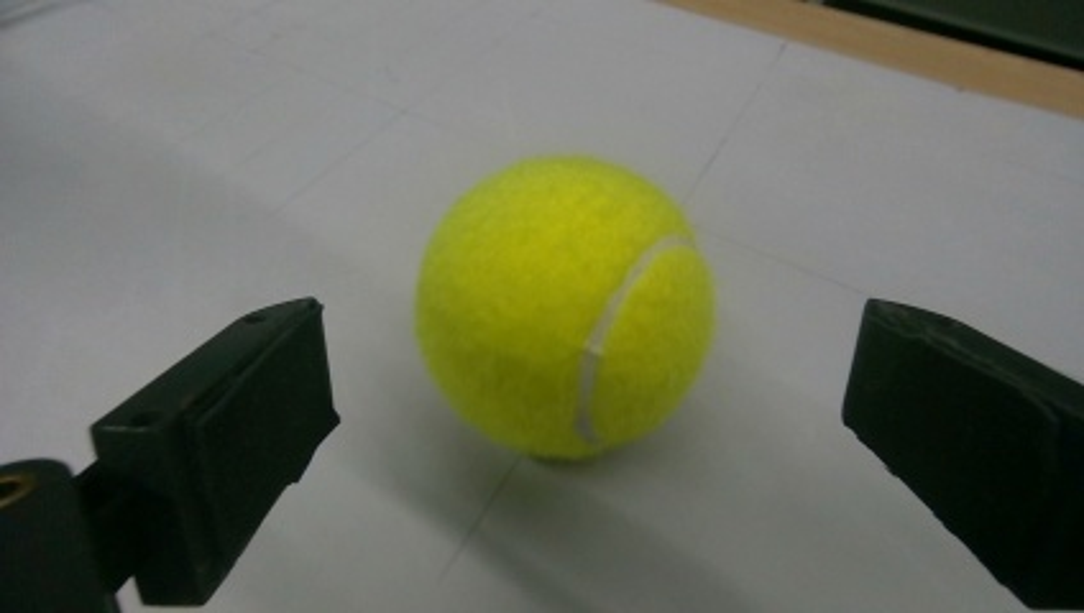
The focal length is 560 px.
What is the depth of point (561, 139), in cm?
21.8
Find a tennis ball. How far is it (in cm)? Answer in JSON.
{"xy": [563, 307], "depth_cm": 9.7}
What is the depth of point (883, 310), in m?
0.087
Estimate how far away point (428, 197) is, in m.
0.197
